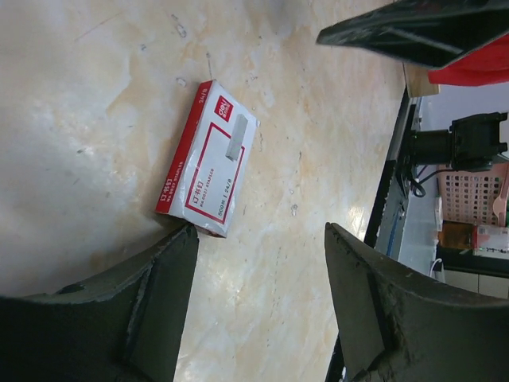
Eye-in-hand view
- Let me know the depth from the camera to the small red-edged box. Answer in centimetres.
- Roughly 14.3 centimeters
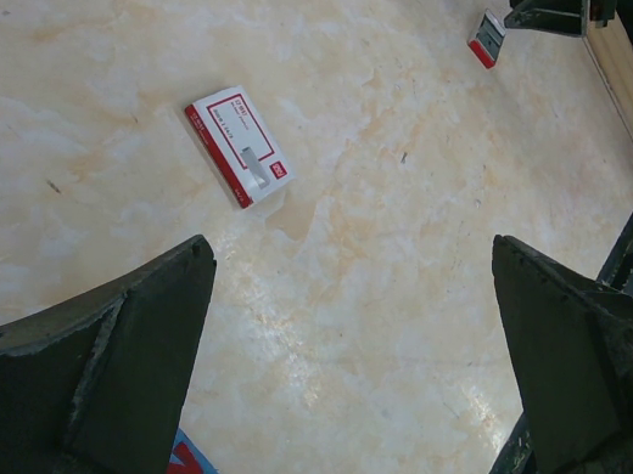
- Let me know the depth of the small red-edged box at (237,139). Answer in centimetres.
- Roughly 28.4 centimeters
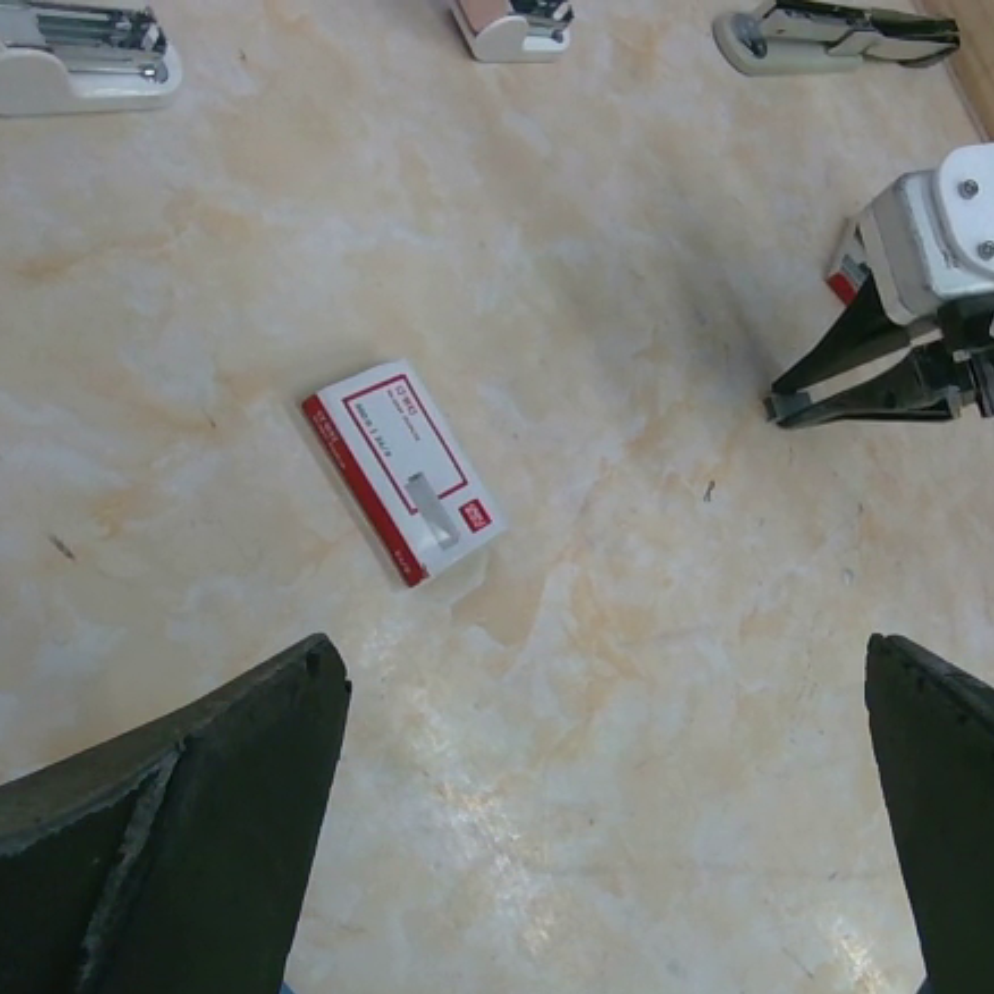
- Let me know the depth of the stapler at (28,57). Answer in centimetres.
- Roughly 24.0 centimeters
